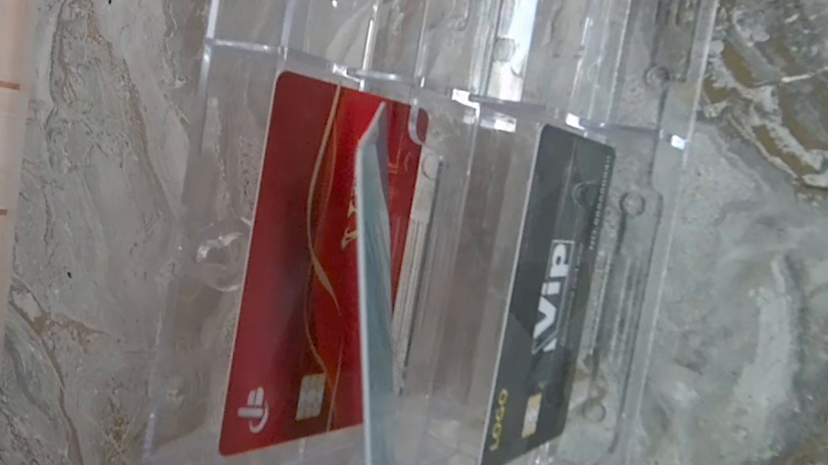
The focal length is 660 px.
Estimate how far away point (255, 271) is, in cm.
14.6
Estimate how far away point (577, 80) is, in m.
0.21
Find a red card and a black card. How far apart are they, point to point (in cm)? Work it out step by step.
Red card: at (297, 323), depth ≈ 15.7 cm
Black card: at (571, 172), depth ≈ 17.6 cm
Difference across the image ≈ 7.9 cm
Depth difference = 17.6 - 15.7 = 1.9 cm
Total distance = √(difference across the image² + depth difference²) = √(7.9² + 1.9²) = 8.1 cm
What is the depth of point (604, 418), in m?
0.20
